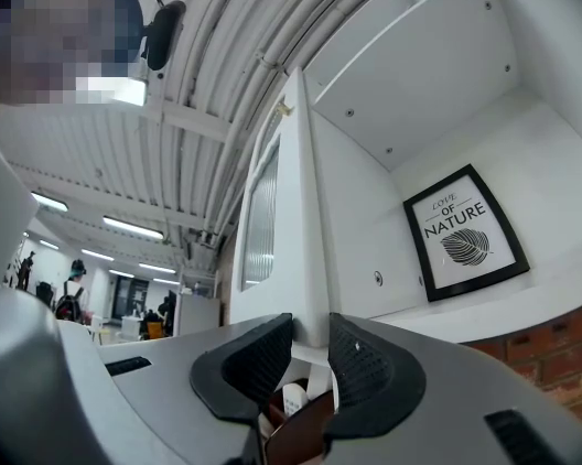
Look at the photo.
<question>Is the camera more than 200 mm away from the cabinet door near (x=299, y=203)? Write 1 for yes and 0 for no.</question>
<answer>0</answer>
<question>Which is the far one, the spot at (x=217, y=158) or the spot at (x=395, y=303)? Tell me briefly.</question>
<answer>My answer is the spot at (x=217, y=158).</answer>
<question>i need the depth for the spot at (x=325, y=83)
No need to be exact. Tell me briefly.</question>
<answer>Depth: 395 mm.</answer>
<question>Looking at this photo, what's the depth of the spot at (x=196, y=237)? No need to be exact. Tell me briefly.</question>
<answer>Estimated at 3299 mm.</answer>
<question>Tell me the distance from the viewpoint to the spot at (x=232, y=129). No need to be exact. Tell me briefly.</question>
<answer>That's 1142 mm.</answer>
<question>What distance separates the spot at (x=218, y=314) from the camera? No need to be exact. Tell me briefly.</question>
<answer>I'd estimate 1999 mm.</answer>
